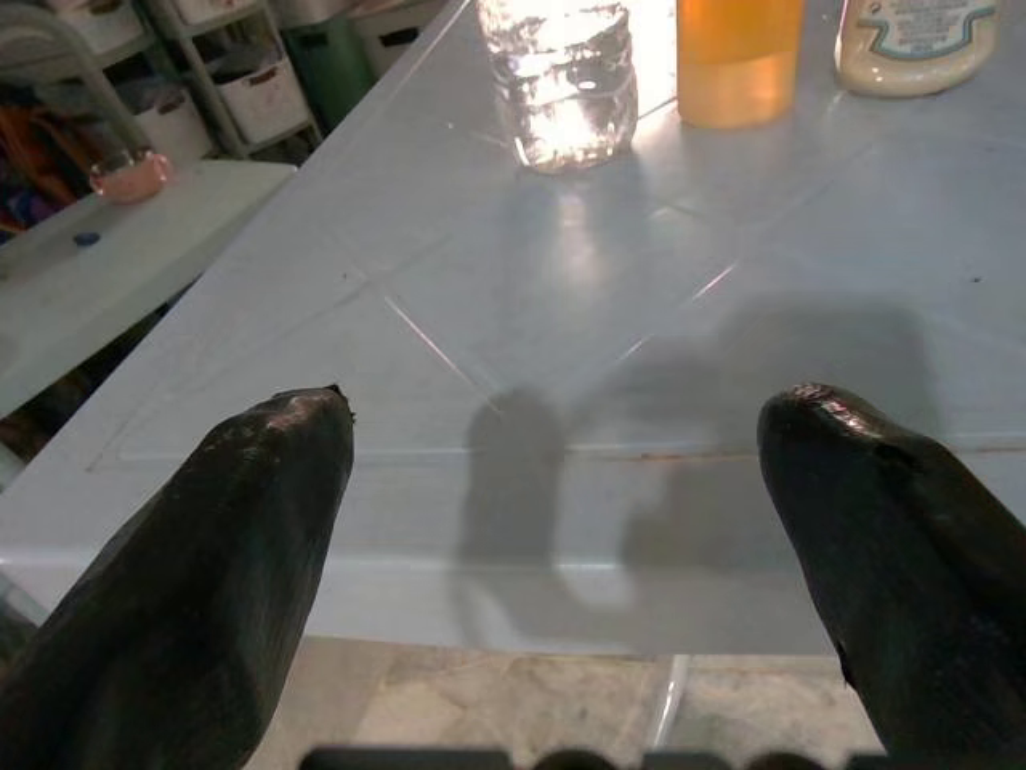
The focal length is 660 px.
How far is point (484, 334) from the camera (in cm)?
22.0
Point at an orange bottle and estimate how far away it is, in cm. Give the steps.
Position in the image: (735, 44)
Edge pixels: (678, 64), (795, 64)
Apparent span = 795 - 678 = 117 px
Real span: about 5.1 cm
Depth = focal length * real span / apparent span = 660 * 5.1 / 117 = 28.8 cm
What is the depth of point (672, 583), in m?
0.143
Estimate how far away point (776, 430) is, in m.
0.098
